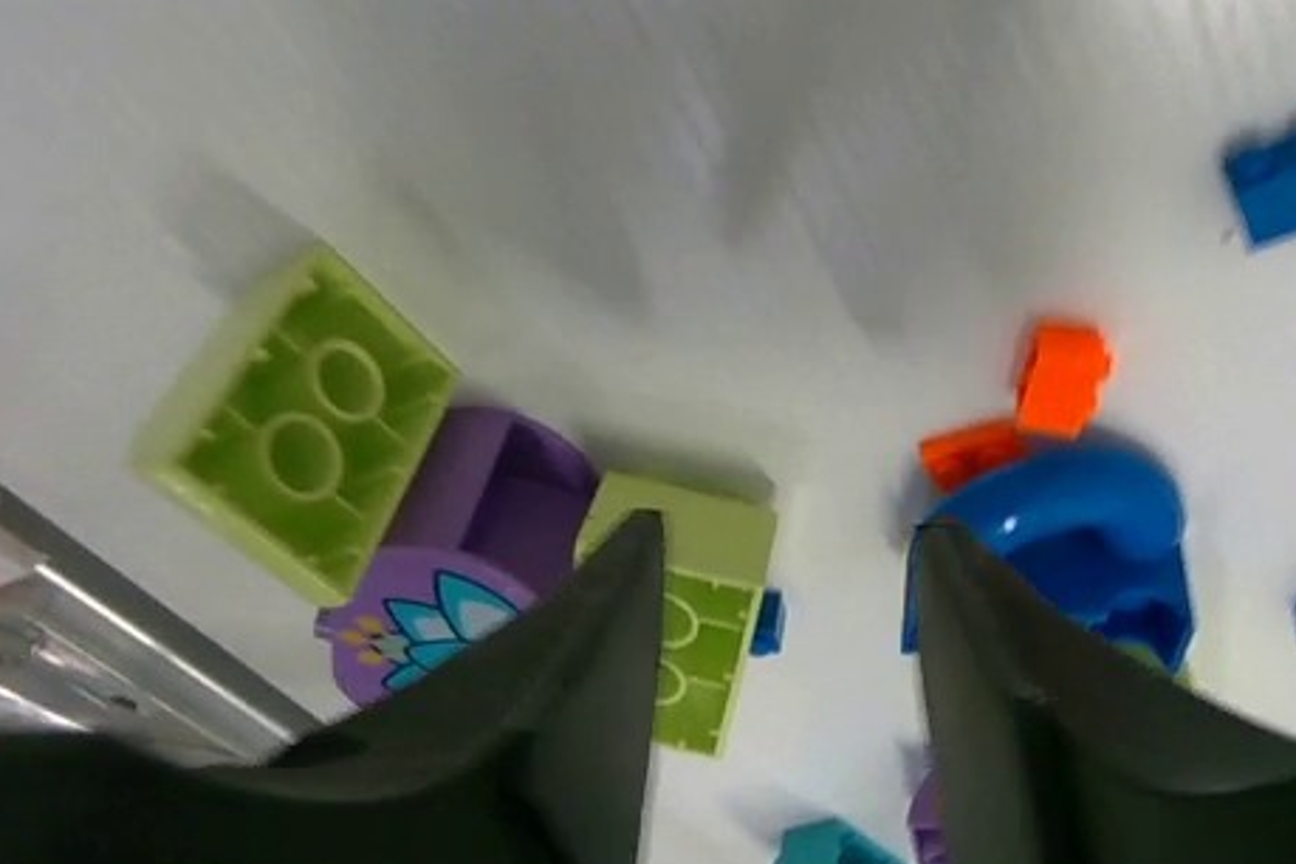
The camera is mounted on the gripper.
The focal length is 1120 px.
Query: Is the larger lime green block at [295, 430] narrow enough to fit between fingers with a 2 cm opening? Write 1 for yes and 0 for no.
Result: 0
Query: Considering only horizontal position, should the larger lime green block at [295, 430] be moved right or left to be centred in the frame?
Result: Right
